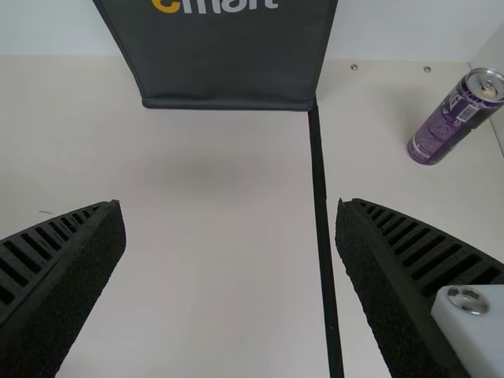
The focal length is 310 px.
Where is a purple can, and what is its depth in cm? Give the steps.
Position in the image: (449, 126)
Endpoints: (442, 100), (472, 130)
Size in pixels = √((472 − 442)² + (130 − 100)²) = 42 px
Physical size ≈ 5.4 cm
Depth = focal length × physical size ÷ size in pixels = 310 × 5.4 ÷ 42 = 39.9 cm
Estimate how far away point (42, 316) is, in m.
0.067
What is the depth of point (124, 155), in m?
0.492
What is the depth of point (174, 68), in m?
0.456
